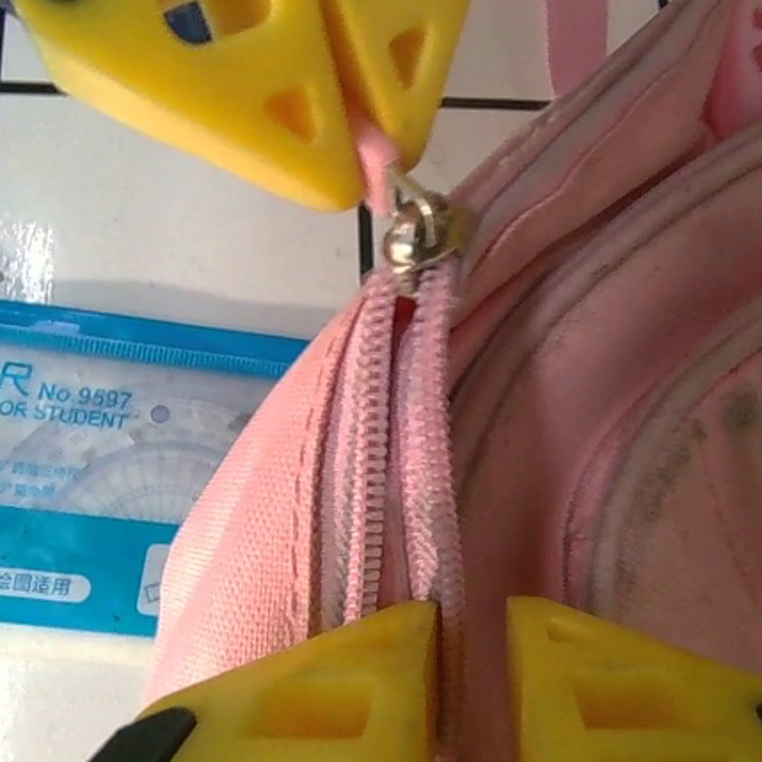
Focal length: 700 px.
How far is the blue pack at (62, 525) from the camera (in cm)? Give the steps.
Actual size ≈ 7.9 cm
Edges: (45, 642), (95, 313)
Size in pixels = √((95 − 45)² + (642 − 313)²) = 333 px
Distance from the camera = focal length × actual size / size in pixels = 700 × 7.9 / 333 = 16.6 cm
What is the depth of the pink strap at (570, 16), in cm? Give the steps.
Actual size ≈ 2.0 cm
Edges: (548, 19), (608, 13)
Size in pixels = √((608 − 548)² + (19 − 13)²) = 60 px
Distance from the camera = focal length × actual size / size in pixels = 700 × 2.0 / 60 = 23.3 cm
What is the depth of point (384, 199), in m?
0.082
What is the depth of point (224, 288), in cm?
18.8
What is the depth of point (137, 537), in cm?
16.7
